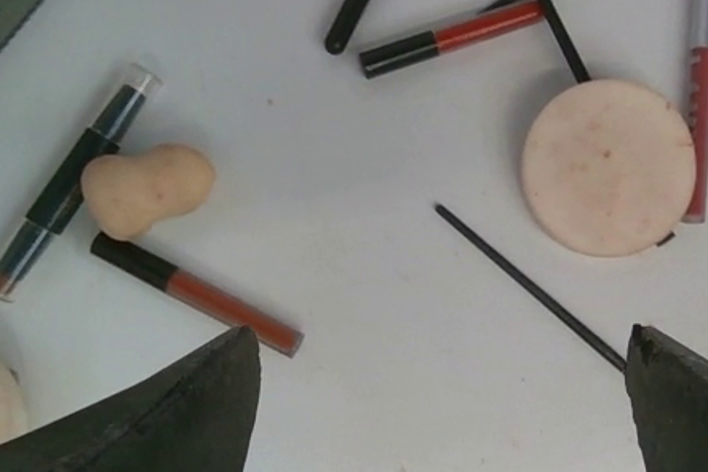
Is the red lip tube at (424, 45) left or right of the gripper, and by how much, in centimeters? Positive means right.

-1.0

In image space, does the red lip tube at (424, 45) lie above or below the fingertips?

Above.

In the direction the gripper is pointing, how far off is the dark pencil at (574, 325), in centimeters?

11.3

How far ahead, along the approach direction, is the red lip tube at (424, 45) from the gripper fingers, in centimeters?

21.5

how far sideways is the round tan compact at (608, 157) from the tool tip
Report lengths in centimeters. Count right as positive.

+8.0

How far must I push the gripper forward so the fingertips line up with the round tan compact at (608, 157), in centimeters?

17.2

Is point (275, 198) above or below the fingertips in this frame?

Above.

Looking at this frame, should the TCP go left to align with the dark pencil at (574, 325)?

No.

